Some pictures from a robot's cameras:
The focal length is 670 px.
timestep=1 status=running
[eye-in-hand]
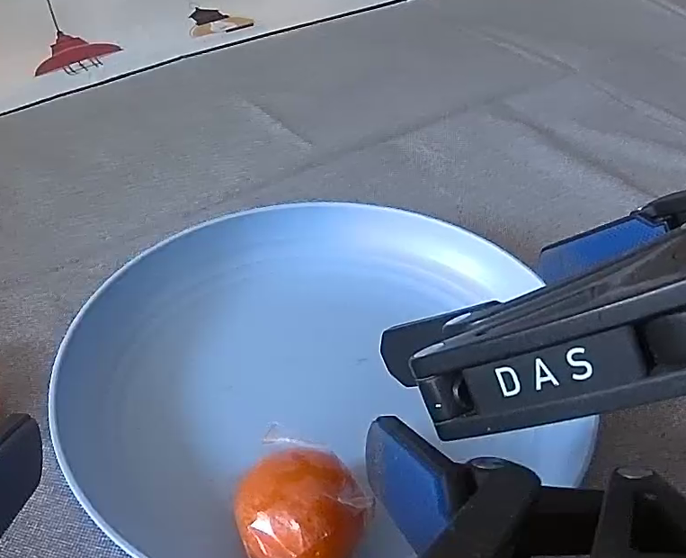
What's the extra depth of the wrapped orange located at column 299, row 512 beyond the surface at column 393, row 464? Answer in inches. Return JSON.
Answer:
{"value_in": 2.2}
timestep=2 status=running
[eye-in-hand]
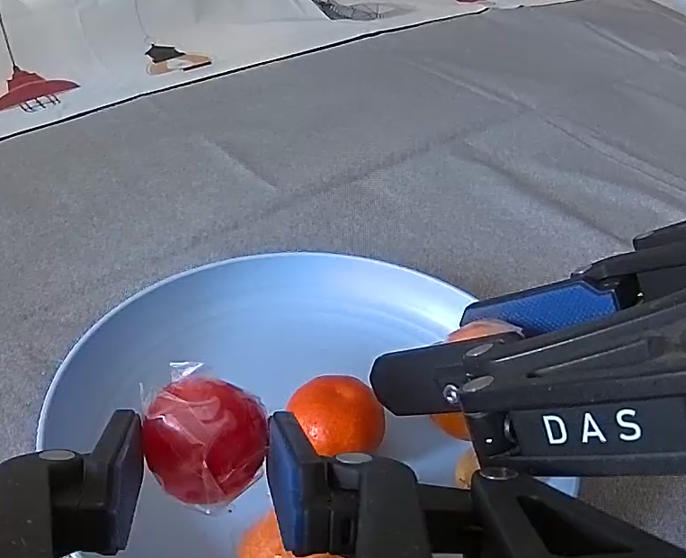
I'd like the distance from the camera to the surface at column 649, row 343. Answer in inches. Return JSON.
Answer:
{"value_in": 4.5}
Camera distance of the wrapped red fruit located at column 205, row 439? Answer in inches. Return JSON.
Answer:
{"value_in": 5.6}
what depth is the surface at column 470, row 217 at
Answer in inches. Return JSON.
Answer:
{"value_in": 16.2}
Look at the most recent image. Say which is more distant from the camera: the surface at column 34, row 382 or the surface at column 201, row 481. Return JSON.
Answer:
{"value": "surface at column 34, row 382"}
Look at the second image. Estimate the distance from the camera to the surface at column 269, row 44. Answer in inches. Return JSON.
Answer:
{"value_in": 25.0}
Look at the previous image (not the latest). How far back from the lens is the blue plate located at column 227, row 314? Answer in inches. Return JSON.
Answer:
{"value_in": 11.4}
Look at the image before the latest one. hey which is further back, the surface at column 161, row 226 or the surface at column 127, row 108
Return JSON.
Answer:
{"value": "surface at column 127, row 108"}
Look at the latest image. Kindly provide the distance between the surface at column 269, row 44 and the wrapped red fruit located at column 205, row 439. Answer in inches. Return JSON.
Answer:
{"value_in": 22.2}
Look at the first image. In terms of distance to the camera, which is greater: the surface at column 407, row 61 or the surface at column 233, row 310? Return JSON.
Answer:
{"value": "surface at column 407, row 61"}
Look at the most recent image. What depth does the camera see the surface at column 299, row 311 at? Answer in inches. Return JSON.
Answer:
{"value_in": 12.4}
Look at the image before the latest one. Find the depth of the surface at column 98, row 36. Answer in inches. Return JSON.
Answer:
{"value_in": 22.1}
